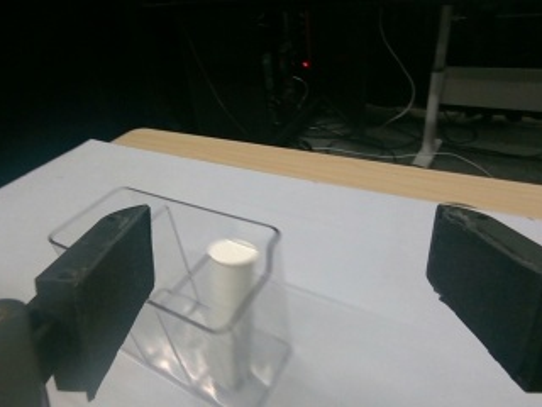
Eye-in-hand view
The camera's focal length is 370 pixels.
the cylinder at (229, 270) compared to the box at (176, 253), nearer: The cylinder
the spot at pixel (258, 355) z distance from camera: 23.1 centimeters
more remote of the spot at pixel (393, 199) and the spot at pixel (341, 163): The spot at pixel (341, 163)
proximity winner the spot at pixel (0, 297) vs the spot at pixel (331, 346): The spot at pixel (331, 346)
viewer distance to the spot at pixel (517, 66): 144.8 centimeters
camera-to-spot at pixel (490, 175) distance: 145.3 centimeters
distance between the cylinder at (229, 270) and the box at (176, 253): 6.4 centimeters
